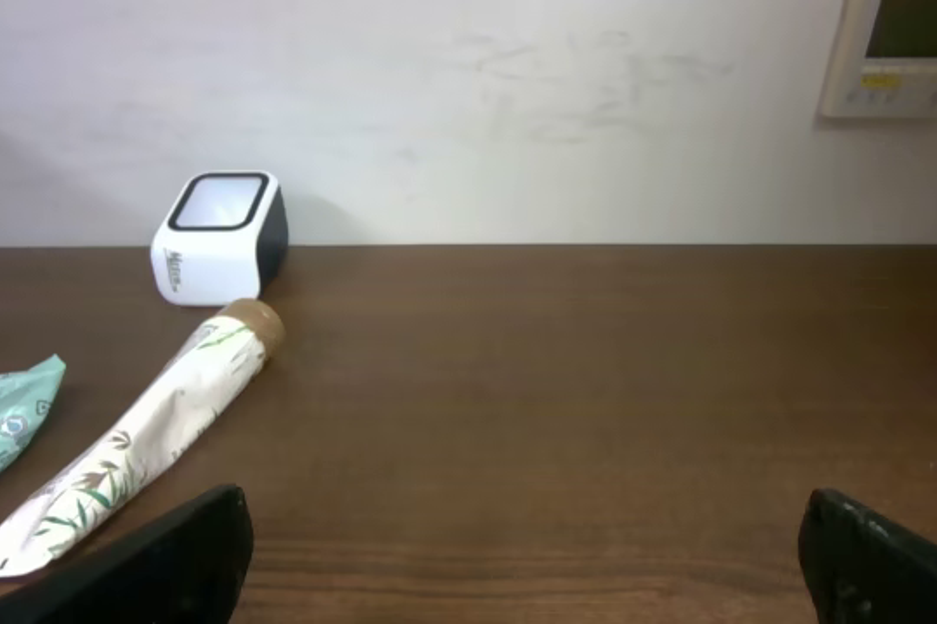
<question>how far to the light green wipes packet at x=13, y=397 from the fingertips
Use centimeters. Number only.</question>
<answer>38.7</answer>
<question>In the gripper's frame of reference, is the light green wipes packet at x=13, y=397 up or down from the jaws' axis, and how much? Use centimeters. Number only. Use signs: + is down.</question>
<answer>11.5</answer>
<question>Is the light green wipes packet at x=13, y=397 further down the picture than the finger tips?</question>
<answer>no</answer>
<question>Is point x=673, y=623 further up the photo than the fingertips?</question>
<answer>no</answer>
